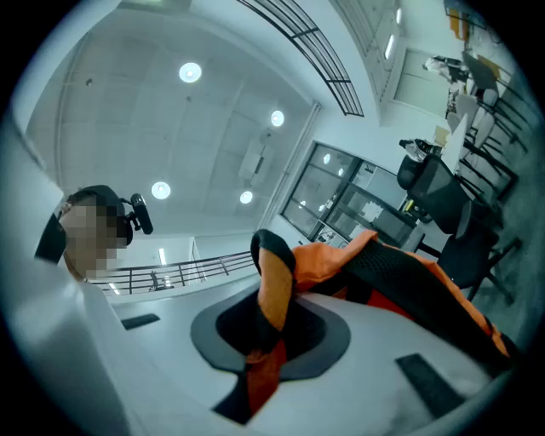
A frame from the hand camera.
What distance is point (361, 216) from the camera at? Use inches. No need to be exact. 136
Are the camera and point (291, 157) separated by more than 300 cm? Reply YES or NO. YES
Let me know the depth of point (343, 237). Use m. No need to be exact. 3.80
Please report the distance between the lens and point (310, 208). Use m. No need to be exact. 4.76
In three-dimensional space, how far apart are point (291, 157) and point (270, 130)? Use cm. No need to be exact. 135
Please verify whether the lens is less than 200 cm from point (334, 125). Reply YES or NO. NO
